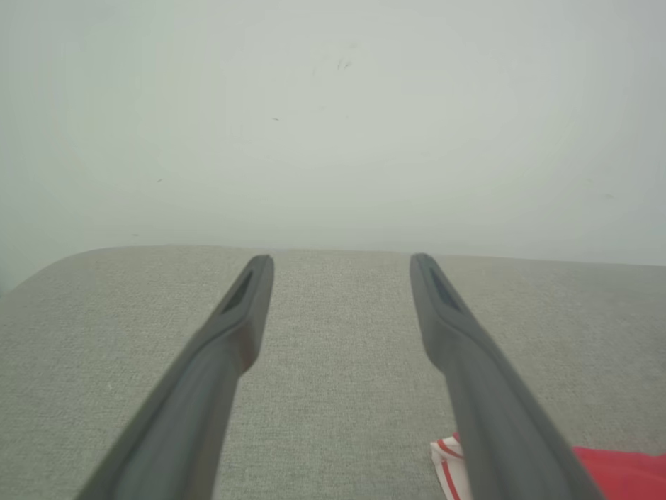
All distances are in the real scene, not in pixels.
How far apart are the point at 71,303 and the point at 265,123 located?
15.06 inches

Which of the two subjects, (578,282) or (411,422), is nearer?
(411,422)

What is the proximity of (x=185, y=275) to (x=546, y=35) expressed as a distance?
65.6 centimetres

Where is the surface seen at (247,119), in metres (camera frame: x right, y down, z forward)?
(-0.144, -0.221, 0.591)

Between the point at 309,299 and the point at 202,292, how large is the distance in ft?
0.396

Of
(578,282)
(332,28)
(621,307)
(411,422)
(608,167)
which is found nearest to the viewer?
(411,422)

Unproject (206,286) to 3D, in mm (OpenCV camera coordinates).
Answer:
(-145, 42, 412)

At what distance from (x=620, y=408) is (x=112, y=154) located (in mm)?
777

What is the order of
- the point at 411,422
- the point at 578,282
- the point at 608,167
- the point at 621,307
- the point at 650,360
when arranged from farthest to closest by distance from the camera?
the point at 608,167 > the point at 578,282 > the point at 621,307 > the point at 650,360 > the point at 411,422

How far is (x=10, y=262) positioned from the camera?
72.6 centimetres

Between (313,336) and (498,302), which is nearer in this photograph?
(313,336)

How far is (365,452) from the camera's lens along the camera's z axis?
0.240m

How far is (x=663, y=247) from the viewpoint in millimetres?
701

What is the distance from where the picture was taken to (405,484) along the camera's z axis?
0.728 feet

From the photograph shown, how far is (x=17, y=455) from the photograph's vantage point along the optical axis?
0.233 meters

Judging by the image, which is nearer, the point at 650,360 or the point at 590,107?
the point at 650,360

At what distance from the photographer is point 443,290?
0.286 feet

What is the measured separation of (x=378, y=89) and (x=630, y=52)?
1.437ft

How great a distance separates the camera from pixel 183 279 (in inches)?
16.79

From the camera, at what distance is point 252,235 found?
690 millimetres

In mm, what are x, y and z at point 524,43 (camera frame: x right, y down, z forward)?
(312, -338, 534)

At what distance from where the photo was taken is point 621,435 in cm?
25.0

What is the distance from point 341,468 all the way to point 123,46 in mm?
649
